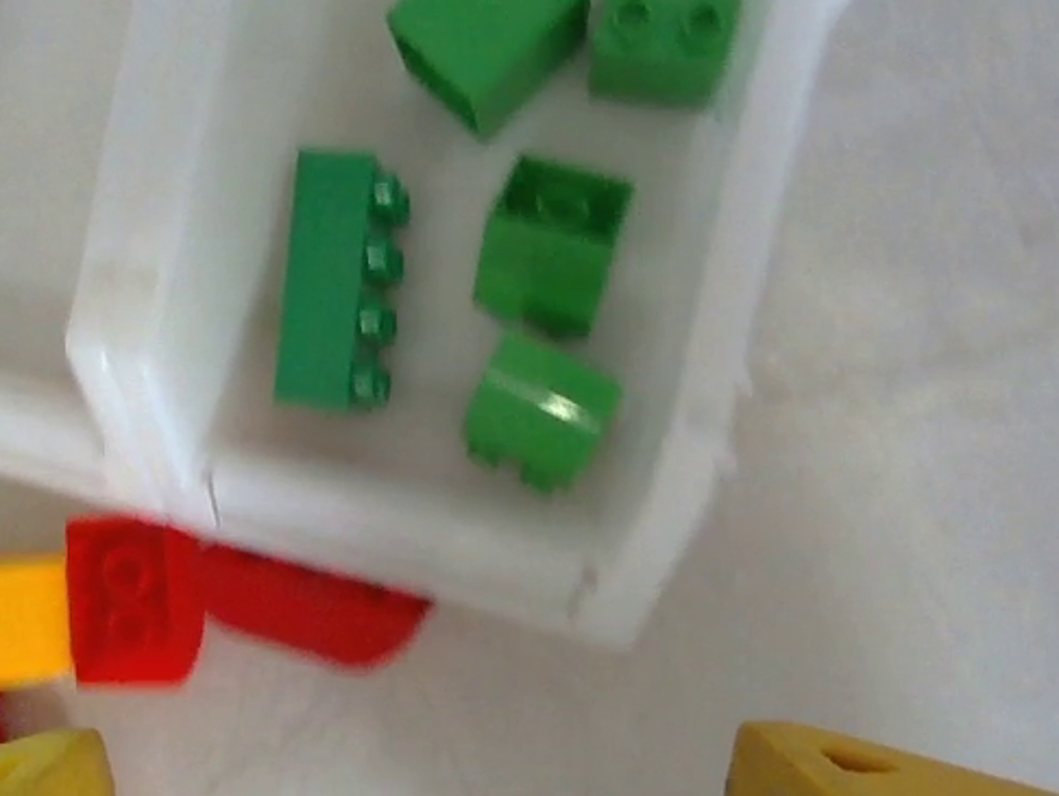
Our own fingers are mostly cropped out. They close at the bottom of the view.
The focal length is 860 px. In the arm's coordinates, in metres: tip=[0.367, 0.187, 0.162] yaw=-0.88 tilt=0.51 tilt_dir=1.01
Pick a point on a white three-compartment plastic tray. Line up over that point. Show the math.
White three-compartment plastic tray: at (9, 142)
Going straight down, the gripper lands at: (496, 607)
Error right in the picture ≈ -0.150 m
Error up in the picture ≈ 0.134 m
Picture right, in the arm's axes = (cos(yaw), sin(yaw)) = (cos(-0.88), sin(-0.88)) = (0.637, -0.771)
Picture up, in the arm's axes = (-sin(yaw), cos(yaw)) = (0.771, 0.637)
Move = error right × picture right + error up × picture up = -0.150 × (0.637, -0.771) + 0.134 × (0.771, 0.637) = (0.008, 0.201) m
Target = tip + move = (0.367, 0.187) + (0.008, 0.201) = (0.375, 0.388) m
Distance to move = √(0.008² + 0.201²) = 0.201 m
Already lined up (within 0.02 m)? 0.201 ≥ 0.02, so no
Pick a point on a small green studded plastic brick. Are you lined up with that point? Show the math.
Small green studded plastic brick: at (663, 38)
Going straight down, the gripper lands at: (496, 607)
Error right in the picture ≈ 0.040 m
Error up in the picture ≈ 0.132 m
Picture right, in the arm's axes = (cos(yaw), sin(yaw)) = (cos(-0.88), sin(-0.88)) = (0.637, -0.771)
Picture up, in the arm's axes = (-sin(yaw), cos(yaw)) = (0.771, 0.637)
Move = error right × picture right + error up × picture up = 0.040 × (0.637, -0.771) + 0.132 × (0.771, 0.637) = (0.127, 0.053) m
Target = tip + move = (0.367, 0.187) + (0.127, 0.053) = (0.494, 0.240) m
Distance to move = √(0.127² + 0.053²) = 0.138 m
Lined up (within 0.02 m)? 0.138 ≥ 0.02, so no
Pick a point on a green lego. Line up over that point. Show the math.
Green lego: at (349, 201)
Going straight down, the gripper lands at: (496, 607)
Error right in the picture ≈ -0.034 m
Error up in the picture ≈ 0.098 m
Picture right, in the arm's axes = (cos(yaw), sin(yaw)) = (cos(-0.88), sin(-0.88)) = (0.637, -0.771)
Picture up, in the arm's axes = (-sin(yaw), cos(yaw)) = (0.771, 0.637)
Move = error right × picture right + error up × picture up = -0.034 × (0.637, -0.771) + 0.098 × (0.771, 0.637) = (0.054, 0.089) m
Target = tip + move = (0.367, 0.187) + (0.054, 0.089) = (0.421, 0.276) m
Distance to move = √(0.054² + 0.089²) = 0.104 m
Already lined up (within 0.02 m)? 0.104 ≥ 0.02, so no
